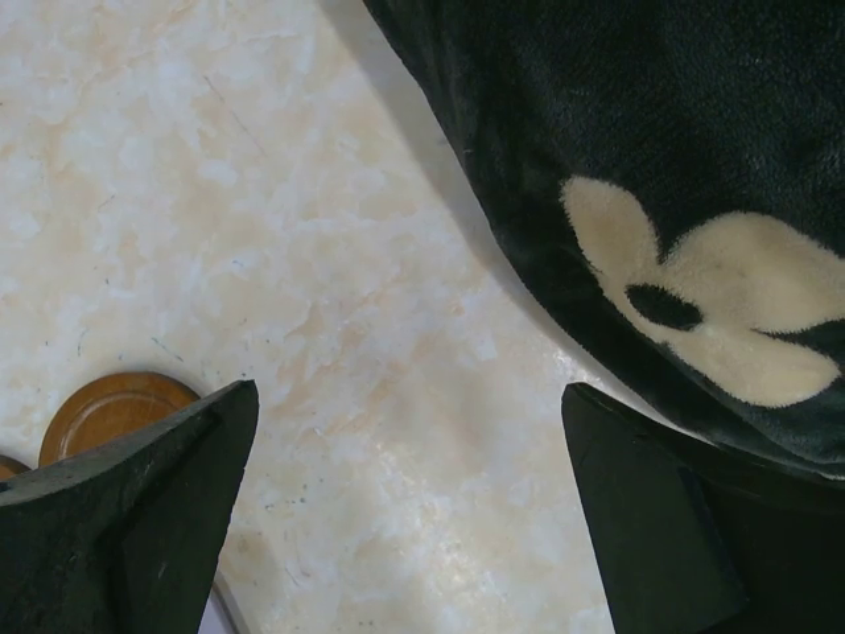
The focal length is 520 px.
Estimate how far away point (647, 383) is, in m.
0.236
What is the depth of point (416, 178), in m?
0.296
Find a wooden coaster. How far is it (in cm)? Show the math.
Location: (119, 403)
Edges: (47, 433), (175, 380)
Apparent size = sqrt((175 - 47)**2 + (433 - 380)**2) = 139 px
Real size ~ 8.1 cm
Depth = focal length * real size / apparent size = 520 * 8.1 / 139 = 30.3 cm
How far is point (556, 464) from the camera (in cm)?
27.7
